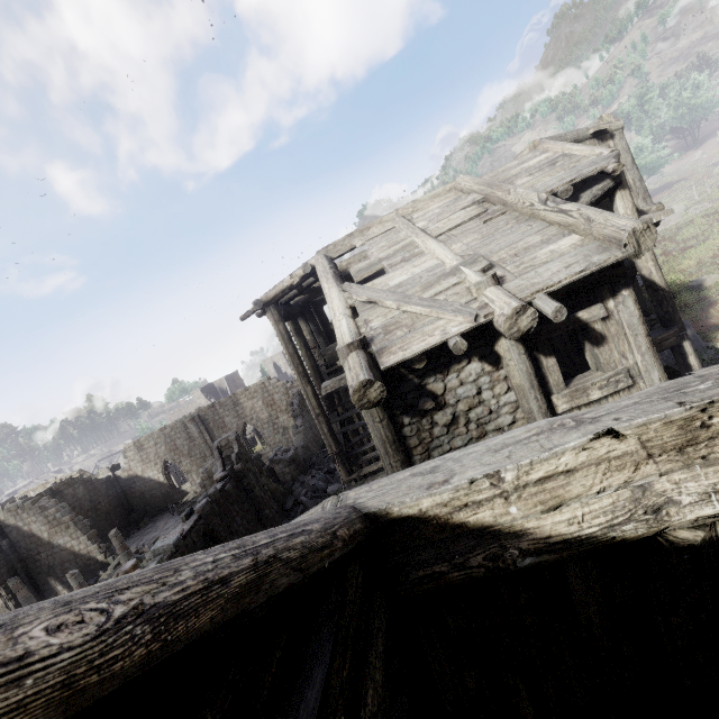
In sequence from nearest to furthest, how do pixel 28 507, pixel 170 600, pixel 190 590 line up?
pixel 170 600
pixel 190 590
pixel 28 507

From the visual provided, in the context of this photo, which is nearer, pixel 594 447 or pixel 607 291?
pixel 594 447

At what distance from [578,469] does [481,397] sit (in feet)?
13.9

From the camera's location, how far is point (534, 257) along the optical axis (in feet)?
20.9

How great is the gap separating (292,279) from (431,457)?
7054 millimetres

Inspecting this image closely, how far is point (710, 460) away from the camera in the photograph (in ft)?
6.81

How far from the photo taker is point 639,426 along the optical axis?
2070 mm

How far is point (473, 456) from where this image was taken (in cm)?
249

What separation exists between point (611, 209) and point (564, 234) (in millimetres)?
6001

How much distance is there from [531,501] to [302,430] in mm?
26231

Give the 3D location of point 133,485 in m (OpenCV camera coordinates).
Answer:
(-21.00, 11.72, 33.34)

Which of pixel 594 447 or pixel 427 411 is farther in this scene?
pixel 427 411

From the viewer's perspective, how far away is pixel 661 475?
2.12 m

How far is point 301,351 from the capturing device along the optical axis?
1353 cm

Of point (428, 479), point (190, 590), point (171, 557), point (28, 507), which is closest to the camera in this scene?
point (190, 590)

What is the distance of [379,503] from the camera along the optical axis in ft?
8.24

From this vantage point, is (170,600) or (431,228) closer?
(170,600)

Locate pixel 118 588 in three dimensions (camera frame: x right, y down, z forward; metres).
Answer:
(-0.70, 0.66, 1.04)

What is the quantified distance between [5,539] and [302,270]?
2883cm

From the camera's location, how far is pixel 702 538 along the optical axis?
219 centimetres

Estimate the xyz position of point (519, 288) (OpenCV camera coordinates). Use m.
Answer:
(2.58, -1.15, 5.80)

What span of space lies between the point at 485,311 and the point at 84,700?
226 inches

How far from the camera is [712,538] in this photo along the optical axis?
2264mm
